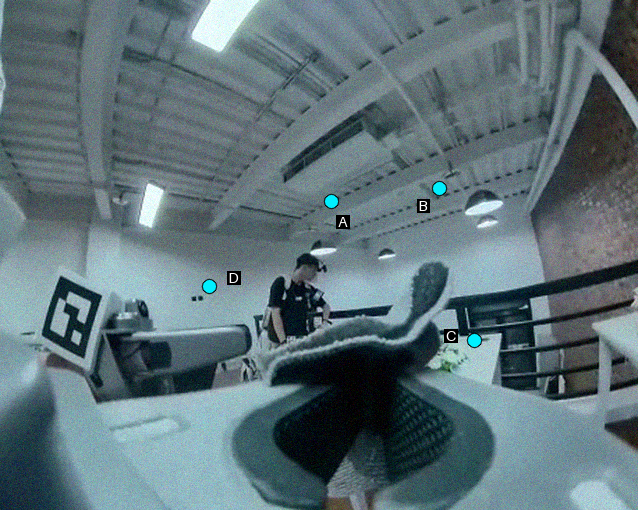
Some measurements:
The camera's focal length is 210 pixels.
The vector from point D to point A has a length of two hundred ninety-two centimetres.
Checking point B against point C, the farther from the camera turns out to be point B.
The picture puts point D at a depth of four hundred three centimetres.
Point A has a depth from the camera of four hundred thirty-one centimetres.
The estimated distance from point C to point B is four hundred six centimetres.
